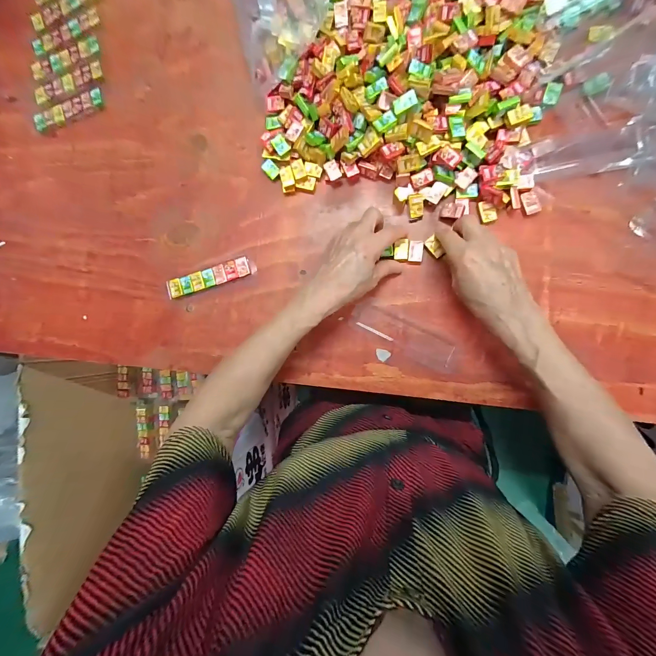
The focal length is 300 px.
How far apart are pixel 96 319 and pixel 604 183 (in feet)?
2.251

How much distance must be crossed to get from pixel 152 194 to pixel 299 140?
0.233 meters

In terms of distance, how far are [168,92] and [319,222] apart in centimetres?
30.4

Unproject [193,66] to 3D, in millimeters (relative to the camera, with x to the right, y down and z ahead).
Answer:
(-193, -374, 434)

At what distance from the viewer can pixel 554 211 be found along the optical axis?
355 mm

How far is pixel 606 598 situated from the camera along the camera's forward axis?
0.203 meters

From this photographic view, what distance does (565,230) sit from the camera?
354 mm

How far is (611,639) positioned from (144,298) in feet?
1.811

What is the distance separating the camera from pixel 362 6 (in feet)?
1.281

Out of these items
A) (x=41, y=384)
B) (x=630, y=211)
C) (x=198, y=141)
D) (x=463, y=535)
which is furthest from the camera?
(x=41, y=384)

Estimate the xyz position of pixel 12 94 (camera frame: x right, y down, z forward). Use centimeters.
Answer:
(-49.3, -36.4, 47.4)

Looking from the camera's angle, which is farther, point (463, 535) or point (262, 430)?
point (262, 430)

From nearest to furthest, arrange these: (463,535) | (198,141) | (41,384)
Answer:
(463,535) → (198,141) → (41,384)

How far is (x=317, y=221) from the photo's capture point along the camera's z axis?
0.405m

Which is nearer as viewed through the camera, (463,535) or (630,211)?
(463,535)

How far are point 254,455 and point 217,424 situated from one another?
0.358 meters

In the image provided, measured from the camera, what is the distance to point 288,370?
40.2cm

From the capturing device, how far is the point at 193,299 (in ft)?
1.406

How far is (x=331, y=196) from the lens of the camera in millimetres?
400

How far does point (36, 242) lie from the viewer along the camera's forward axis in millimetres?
459

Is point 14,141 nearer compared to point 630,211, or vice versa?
point 630,211

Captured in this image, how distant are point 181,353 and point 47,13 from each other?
1.860ft

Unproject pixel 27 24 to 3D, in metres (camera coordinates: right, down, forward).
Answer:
(-0.472, -0.478, 0.477)
